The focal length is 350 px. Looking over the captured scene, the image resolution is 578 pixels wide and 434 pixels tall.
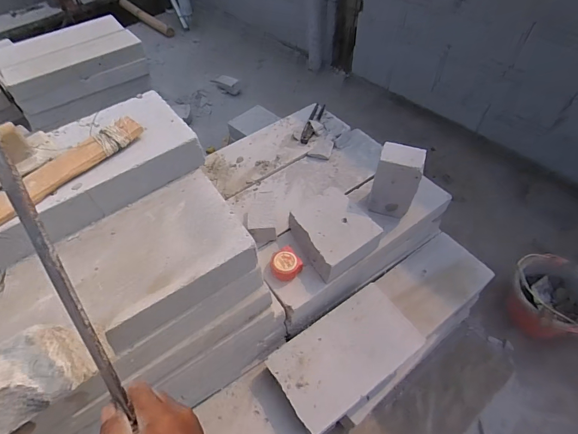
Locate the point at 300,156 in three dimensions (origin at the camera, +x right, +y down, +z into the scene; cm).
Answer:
(3.8, -20.0, 115.1)

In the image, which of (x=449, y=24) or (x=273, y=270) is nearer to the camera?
(x=273, y=270)

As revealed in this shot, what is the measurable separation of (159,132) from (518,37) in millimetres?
1704

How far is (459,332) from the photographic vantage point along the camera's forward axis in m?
1.298

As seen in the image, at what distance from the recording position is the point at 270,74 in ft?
7.956

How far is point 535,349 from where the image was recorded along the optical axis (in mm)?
1232

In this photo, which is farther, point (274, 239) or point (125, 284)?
point (274, 239)

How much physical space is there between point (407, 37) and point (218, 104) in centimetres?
120.8

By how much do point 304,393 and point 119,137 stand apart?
0.670 m

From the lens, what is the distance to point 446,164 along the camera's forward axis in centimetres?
185.8

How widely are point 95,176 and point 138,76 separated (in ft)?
4.383

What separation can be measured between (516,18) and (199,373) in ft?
6.167

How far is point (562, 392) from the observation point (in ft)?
3.929

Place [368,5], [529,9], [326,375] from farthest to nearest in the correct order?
[368,5] → [529,9] → [326,375]

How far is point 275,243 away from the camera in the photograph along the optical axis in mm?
946

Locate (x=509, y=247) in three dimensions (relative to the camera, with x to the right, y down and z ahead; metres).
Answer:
(0.995, 0.137, 1.559)

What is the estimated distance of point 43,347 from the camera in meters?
0.325

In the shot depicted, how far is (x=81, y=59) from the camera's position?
164.4cm

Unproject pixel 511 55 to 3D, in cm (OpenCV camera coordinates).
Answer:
(105.7, -76.3, 163.7)

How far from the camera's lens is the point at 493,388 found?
3.953 feet

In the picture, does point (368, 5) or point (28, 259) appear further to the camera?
point (368, 5)

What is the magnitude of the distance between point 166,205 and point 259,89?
1880mm

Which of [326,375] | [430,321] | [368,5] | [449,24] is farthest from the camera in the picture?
[368,5]
